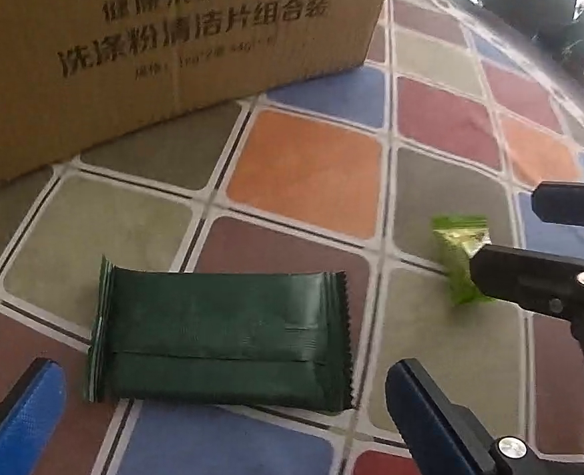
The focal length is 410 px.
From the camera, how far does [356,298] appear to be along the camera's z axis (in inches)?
6.19

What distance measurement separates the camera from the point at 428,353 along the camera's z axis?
0.15 metres

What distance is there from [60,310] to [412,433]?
128 millimetres

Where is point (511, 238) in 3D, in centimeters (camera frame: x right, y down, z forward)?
(11.2, 0.0, 18.7)

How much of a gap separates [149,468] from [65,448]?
0.098 feet

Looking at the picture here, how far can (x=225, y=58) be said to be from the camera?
7.12 inches

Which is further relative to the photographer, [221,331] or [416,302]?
[416,302]

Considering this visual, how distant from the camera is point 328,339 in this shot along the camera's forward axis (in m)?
0.14

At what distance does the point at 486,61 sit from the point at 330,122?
186mm

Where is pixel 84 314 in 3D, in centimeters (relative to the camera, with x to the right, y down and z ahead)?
(-7.6, 2.9, 13.6)

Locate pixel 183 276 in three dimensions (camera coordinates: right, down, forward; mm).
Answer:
(-38, 14, 141)

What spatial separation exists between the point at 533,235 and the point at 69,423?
8.93 inches

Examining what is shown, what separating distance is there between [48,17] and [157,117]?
0.08 metres

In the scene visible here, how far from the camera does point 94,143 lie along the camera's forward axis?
17.6 centimetres

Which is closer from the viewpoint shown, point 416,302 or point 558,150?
point 416,302

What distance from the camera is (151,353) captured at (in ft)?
0.41

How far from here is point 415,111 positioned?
231 millimetres

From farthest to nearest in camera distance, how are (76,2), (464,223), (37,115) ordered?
(464,223), (37,115), (76,2)

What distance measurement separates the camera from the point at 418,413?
0.09 m

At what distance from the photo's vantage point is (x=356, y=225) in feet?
0.58

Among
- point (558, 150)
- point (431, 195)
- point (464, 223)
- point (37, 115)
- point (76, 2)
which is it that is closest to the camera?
point (76, 2)

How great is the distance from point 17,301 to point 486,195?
0.743 ft

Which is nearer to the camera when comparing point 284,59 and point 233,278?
point 233,278
